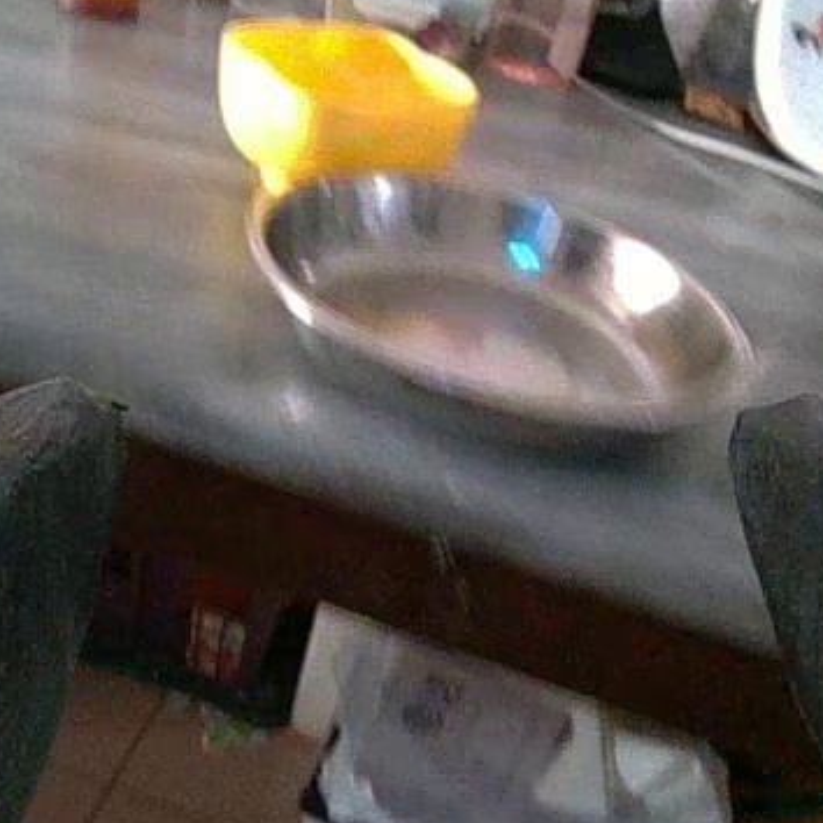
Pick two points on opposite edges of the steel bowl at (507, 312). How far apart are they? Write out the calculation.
Real span ~ 15.0 cm
Edge pixels: (262, 268), (751, 357)
Span in pixels = sqrt((751 - 262)**2 + (357 - 268)**2) = 497 px
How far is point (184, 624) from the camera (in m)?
1.002
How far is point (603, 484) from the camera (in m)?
0.269
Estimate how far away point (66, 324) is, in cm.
27.7
